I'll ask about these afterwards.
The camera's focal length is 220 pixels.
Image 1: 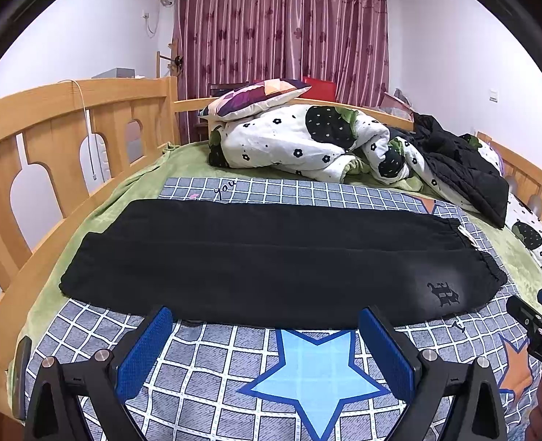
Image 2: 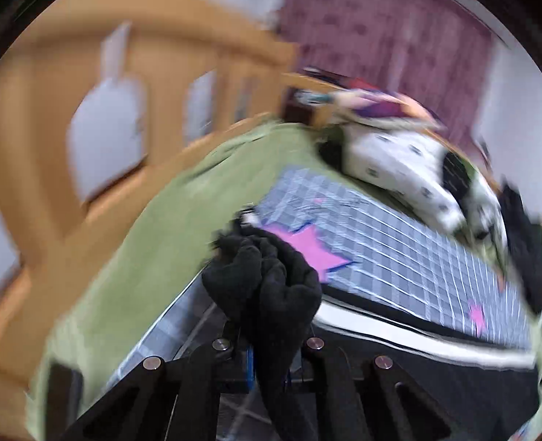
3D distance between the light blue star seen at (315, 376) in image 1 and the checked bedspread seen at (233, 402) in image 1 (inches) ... 4
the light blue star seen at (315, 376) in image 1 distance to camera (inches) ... 8
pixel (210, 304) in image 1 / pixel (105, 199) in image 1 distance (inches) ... 20
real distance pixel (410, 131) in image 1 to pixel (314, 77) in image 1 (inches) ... 56
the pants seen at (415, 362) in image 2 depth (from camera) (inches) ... 9
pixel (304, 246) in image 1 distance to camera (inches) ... 15
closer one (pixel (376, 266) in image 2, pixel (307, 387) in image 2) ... pixel (307, 387) in image 2
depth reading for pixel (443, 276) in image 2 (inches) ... 16
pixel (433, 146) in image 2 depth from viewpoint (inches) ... 21
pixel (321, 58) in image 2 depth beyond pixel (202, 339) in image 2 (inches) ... 60
